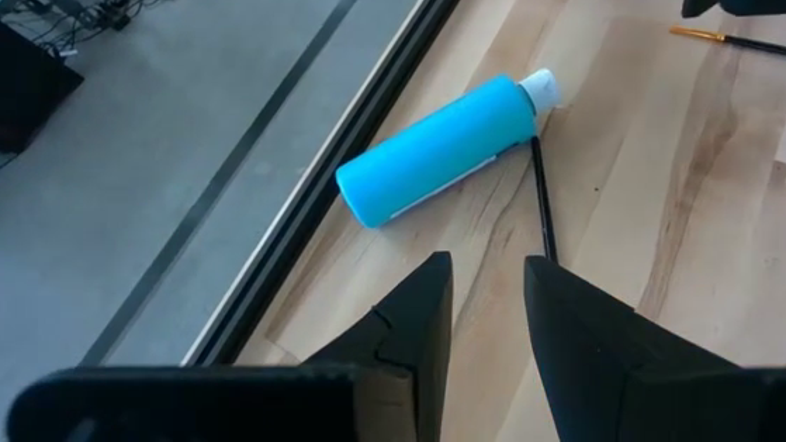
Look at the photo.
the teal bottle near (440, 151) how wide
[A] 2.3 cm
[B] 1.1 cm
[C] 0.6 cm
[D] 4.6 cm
[D]
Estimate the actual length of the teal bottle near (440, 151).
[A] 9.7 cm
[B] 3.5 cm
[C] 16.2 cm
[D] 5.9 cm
[C]
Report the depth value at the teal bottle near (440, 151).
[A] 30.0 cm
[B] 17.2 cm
[A]
